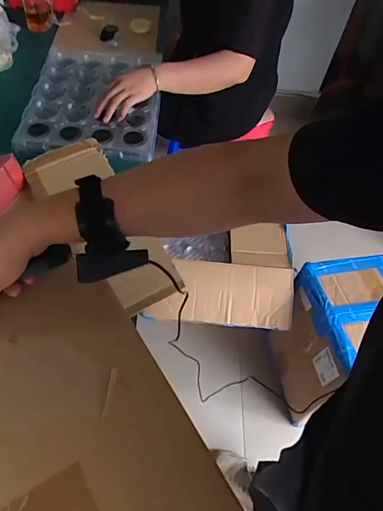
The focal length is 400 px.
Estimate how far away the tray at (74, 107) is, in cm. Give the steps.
Edges: (13, 133), (157, 133)
Physical span: about 35.6 cm
Span in pixels = 157 - 13 = 144 px
Depth = focal length * physical span / span in pixels = 400 * 35.6 / 144 = 98.9 cm
